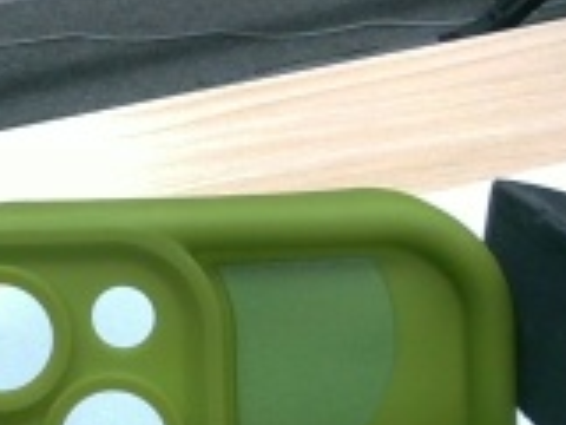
Measured from the camera, the smooth green phone case at column 206, row 398 is 8 cm away.
Measured from the camera, point column 394, row 341 is 9 cm away.
Comparing point column 313, row 278 and point column 249, row 26, the more distant object is point column 249, row 26.
Measured point to point, the smooth green phone case at column 206, row 398 and point column 224, row 72 are 132 cm apart.
